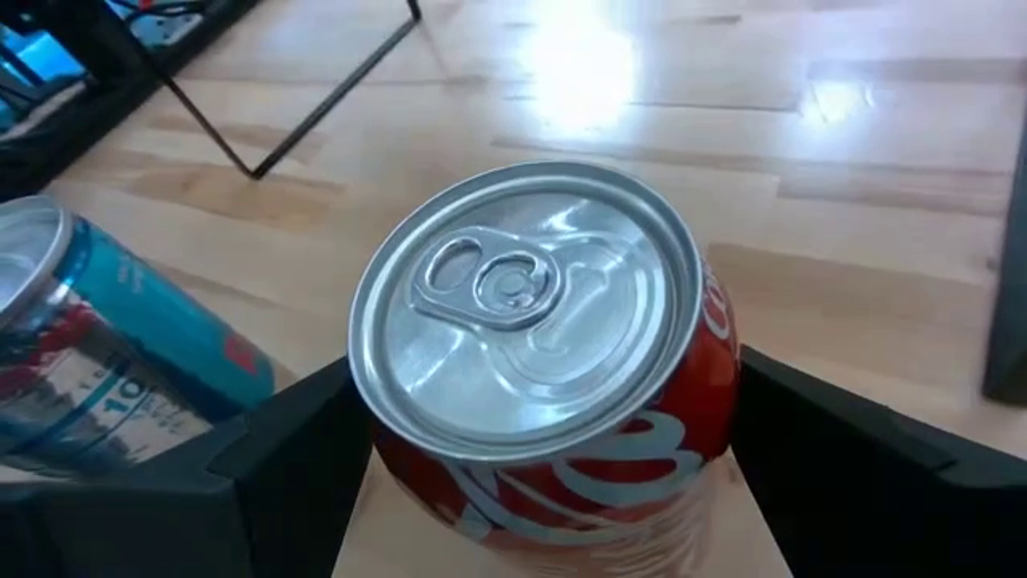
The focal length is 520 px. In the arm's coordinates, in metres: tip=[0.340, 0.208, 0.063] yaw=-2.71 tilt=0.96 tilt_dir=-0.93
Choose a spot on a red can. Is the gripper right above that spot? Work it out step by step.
Red can: pixel (552, 362)
Going straight down, the gripper lands at: (565, 376)
Error right in the image ≈ 0.005 m, after correcting for the viewing angle (in raw pixels, the point is left of the landing spot)
Error up in the image ≈ -0.011 m, after correcting for the viewing angle (in raw pixels, the point is above the landing spot)
Image right, in the arm's axes = (cos(yaw), sin(yaw)) = (cos(-2.71), sin(-2.71)) = (-0.908, -0.418)
Image up, in the arm's axes = (-sin(yaw), cos(yaw)) = (0.418, -0.908)
Move = error right · image right + error up · image up = 0.005 · (-0.908, -0.418) + (-0.011) · (0.418, -0.908) = (-0.009, 0.008) m
Target = tip + move = (0.340, 0.208) + (-0.009, 0.008) = (0.331, 0.216) m
Length of the move = √((-0.009)² + 0.008²) = 0.012 m
Lined up (within 0.02 m)? 0.012 < 0.02, so yes
